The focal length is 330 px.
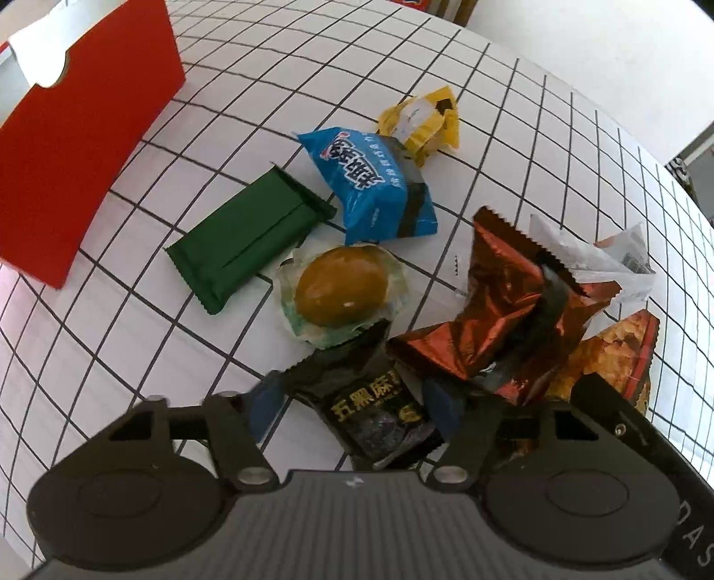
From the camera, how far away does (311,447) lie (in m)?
0.153

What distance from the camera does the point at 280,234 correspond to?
0.173 m

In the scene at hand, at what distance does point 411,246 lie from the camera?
190 mm

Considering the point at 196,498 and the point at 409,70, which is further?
the point at 409,70

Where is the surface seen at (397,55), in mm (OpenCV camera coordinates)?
(41, -224, 248)

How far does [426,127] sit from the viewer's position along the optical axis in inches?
6.98

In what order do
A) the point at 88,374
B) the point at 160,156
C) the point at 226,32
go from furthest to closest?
the point at 226,32 → the point at 160,156 → the point at 88,374

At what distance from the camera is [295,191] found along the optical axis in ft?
0.596

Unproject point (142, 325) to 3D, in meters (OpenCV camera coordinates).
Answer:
(-0.118, 0.016, 0.160)

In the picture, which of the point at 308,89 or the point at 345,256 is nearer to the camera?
the point at 345,256

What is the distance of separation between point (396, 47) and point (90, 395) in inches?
14.60

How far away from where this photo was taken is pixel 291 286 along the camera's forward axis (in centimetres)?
16.3

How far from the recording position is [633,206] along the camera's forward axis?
233 mm

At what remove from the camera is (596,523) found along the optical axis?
35 mm

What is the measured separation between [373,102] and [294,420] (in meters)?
0.224

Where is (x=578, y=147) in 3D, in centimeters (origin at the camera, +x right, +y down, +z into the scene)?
(21.6, -14.3, 24.3)

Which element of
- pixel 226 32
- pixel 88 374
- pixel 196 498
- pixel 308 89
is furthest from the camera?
pixel 226 32

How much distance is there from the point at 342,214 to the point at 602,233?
0.700ft

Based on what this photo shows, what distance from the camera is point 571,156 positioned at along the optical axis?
9.33 inches

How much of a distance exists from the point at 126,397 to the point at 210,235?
103mm

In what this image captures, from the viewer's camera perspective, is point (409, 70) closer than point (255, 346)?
No

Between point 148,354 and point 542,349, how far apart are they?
7.64 inches

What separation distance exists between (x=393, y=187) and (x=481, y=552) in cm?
14.7
